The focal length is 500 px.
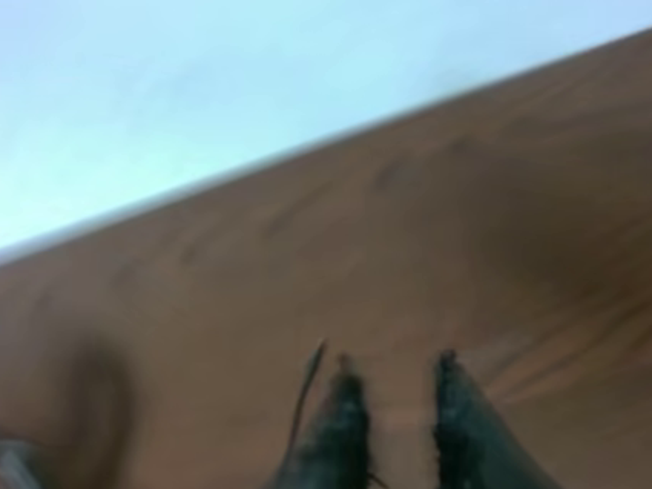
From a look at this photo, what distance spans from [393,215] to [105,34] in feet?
1.047

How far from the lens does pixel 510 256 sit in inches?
17.41

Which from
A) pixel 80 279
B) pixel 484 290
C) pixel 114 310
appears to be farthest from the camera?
pixel 80 279

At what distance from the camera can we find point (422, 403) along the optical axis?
41.2 cm

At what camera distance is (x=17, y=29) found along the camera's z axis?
0.468 m

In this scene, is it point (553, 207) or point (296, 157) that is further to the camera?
point (296, 157)

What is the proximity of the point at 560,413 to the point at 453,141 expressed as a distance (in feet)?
0.967

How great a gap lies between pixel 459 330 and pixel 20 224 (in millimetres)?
579

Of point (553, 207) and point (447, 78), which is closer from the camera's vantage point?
point (553, 207)

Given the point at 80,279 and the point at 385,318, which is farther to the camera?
the point at 80,279

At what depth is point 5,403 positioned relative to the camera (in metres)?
0.593

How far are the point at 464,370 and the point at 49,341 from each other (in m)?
0.477

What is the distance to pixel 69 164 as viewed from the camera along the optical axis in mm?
607

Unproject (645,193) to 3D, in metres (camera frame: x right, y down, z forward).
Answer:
(0.290, -0.046, 0.418)

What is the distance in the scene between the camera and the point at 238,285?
0.549 m

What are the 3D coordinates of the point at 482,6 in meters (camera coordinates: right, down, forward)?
(0.155, -0.236, 0.471)

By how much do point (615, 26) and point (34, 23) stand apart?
0.571m

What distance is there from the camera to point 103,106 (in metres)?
0.542

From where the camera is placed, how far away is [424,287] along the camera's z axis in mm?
462

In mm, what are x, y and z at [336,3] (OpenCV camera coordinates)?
(11, -226, 461)

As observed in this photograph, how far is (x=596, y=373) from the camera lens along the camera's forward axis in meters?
0.369

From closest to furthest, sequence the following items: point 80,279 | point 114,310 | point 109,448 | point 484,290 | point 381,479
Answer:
point 381,479 → point 484,290 → point 109,448 → point 114,310 → point 80,279

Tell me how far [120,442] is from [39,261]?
30.3cm
